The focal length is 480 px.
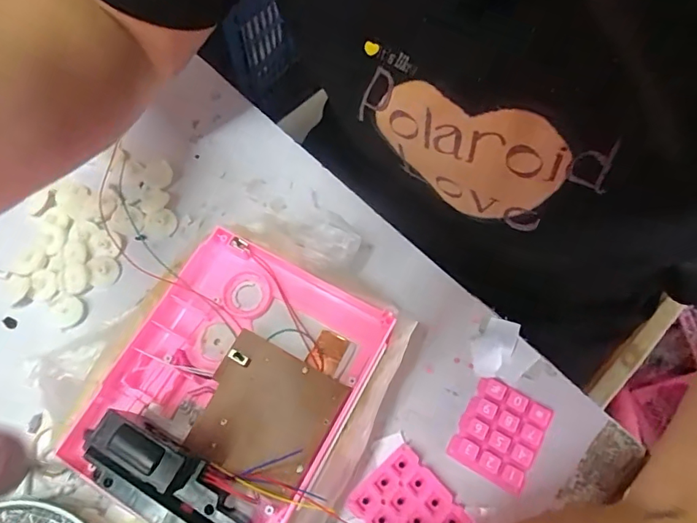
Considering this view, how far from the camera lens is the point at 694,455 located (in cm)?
17.1

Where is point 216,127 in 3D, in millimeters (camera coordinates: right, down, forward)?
(-111, -113, 409)

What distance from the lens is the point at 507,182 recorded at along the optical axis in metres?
0.255

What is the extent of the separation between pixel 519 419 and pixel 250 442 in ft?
0.555

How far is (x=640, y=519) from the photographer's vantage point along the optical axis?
175 millimetres

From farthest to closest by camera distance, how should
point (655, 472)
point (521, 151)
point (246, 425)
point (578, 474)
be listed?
point (578, 474), point (246, 425), point (521, 151), point (655, 472)

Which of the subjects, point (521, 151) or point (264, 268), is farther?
point (264, 268)

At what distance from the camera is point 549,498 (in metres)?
0.297

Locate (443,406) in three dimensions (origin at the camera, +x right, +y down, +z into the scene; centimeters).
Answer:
(6.3, 9.5, 31.9)

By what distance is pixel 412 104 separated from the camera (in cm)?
25.0

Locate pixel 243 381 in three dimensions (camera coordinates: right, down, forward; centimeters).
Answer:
(-6.2, 7.0, 28.2)

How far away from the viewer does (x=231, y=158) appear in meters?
0.400

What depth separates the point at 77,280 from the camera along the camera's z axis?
0.347m

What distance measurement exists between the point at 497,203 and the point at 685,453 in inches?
5.67

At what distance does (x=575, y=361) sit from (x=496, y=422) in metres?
0.165

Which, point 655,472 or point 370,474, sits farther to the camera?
point 370,474

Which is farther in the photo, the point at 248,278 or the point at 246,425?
the point at 248,278

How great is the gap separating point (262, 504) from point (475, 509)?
0.128 meters

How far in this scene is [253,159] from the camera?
399 mm

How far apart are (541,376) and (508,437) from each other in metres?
0.050

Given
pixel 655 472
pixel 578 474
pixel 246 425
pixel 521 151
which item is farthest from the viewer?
pixel 578 474

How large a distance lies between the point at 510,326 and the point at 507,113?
0.521 feet

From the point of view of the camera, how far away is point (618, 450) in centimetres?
30.7
